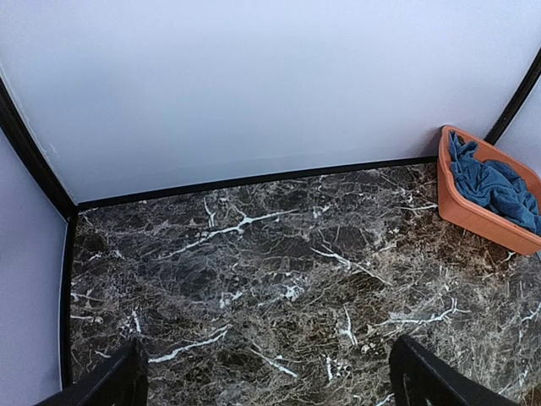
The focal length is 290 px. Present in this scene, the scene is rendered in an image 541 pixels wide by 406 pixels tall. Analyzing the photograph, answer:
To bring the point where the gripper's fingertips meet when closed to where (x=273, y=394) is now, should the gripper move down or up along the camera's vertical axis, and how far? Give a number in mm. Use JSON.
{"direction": "down", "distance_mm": 234}

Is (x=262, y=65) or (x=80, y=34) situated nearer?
(x=80, y=34)

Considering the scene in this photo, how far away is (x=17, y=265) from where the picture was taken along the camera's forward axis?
1.131ft

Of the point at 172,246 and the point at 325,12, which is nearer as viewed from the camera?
the point at 325,12

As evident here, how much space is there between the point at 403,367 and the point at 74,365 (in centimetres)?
50.3

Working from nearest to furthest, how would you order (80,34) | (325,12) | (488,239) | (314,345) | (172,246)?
1. (80,34)
2. (325,12)
3. (314,345)
4. (172,246)
5. (488,239)

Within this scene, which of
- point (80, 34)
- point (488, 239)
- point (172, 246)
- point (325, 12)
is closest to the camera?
point (80, 34)

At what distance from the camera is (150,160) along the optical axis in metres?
0.529

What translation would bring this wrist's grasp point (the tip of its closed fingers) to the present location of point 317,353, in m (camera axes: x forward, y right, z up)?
(0.323, 0.084, -0.183)

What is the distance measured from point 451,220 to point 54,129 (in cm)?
82.9

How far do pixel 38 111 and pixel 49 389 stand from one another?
1.519ft

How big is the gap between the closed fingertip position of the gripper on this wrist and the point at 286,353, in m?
0.370

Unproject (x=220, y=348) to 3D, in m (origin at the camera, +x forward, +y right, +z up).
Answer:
(0.412, -0.067, -0.224)

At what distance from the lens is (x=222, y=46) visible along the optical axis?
384 mm

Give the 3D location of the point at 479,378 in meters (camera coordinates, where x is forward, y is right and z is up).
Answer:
(0.374, 0.413, -0.332)

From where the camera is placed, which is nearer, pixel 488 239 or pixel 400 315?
pixel 400 315

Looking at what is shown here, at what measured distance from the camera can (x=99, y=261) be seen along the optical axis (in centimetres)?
47.5

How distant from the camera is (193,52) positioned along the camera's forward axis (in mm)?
380

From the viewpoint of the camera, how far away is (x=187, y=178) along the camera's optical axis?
0.597 metres

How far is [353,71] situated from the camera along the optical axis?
46.9cm

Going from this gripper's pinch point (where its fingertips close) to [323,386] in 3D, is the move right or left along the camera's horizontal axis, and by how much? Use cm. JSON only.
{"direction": "right", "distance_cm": 9.1}

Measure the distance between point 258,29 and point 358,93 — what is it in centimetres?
24.2

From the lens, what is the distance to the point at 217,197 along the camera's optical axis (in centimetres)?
58.0

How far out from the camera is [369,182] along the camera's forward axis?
63.5 centimetres

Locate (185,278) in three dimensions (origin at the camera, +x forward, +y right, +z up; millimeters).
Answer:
(475, -133, -128)

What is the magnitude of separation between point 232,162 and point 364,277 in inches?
13.54

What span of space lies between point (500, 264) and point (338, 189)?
0.449 m
